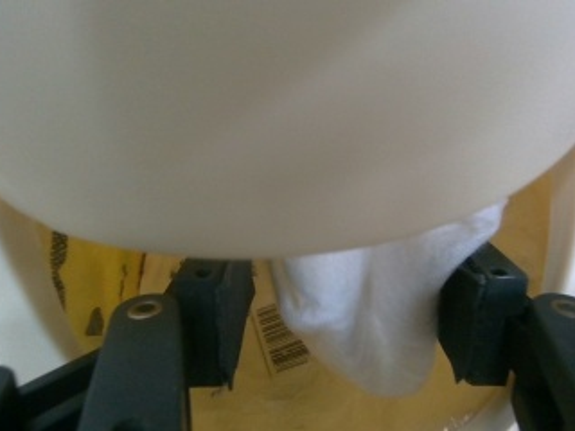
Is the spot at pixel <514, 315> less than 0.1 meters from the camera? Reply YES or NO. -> YES.
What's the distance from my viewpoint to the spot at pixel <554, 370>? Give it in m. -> 0.055 meters.
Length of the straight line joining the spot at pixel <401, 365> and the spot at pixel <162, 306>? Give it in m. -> 0.058 meters.
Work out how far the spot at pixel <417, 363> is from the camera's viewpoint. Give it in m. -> 0.091 meters.
